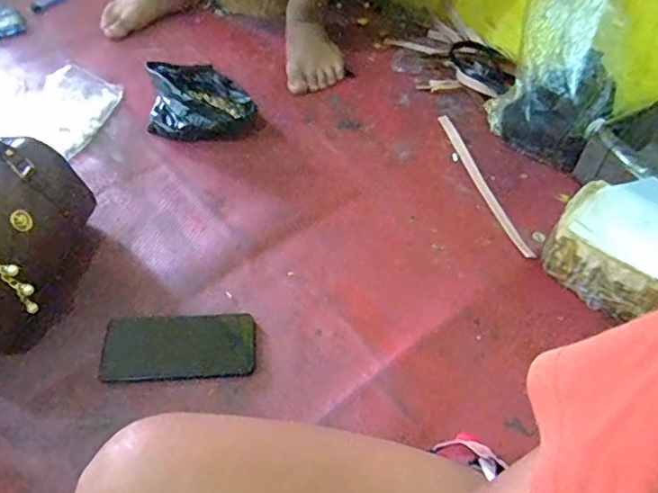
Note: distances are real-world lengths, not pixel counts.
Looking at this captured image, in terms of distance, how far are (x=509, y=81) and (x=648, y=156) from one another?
0.879ft

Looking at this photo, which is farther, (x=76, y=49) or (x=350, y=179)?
(x=76, y=49)

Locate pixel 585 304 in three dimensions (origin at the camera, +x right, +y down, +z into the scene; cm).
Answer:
(32.7, 7.4, 72.3)

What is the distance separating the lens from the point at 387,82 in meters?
1.063

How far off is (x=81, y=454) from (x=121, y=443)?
243 millimetres

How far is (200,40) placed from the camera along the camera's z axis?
3.625ft

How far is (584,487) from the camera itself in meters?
0.230

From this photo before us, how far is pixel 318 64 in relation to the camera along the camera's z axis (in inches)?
40.13

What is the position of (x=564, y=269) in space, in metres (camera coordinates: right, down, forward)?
(0.296, 0.029, 0.713)

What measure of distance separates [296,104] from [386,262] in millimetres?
373

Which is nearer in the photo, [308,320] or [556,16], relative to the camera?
[308,320]

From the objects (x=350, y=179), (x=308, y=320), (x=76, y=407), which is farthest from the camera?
(x=350, y=179)

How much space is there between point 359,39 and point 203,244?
616 millimetres

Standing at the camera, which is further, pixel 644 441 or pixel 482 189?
pixel 482 189

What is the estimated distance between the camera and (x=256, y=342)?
25.76 inches

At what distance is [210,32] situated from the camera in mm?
1124

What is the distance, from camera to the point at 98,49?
1.068 m

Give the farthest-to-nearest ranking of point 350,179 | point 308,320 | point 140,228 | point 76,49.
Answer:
1. point 76,49
2. point 350,179
3. point 140,228
4. point 308,320

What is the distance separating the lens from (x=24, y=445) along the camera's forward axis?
1.876ft

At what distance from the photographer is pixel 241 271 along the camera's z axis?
28.19 inches

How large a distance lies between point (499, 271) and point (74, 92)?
0.731m

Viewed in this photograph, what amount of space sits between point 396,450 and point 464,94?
30.02 inches

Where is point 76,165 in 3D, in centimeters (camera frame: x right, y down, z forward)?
(-38.4, -12.4, 85.3)
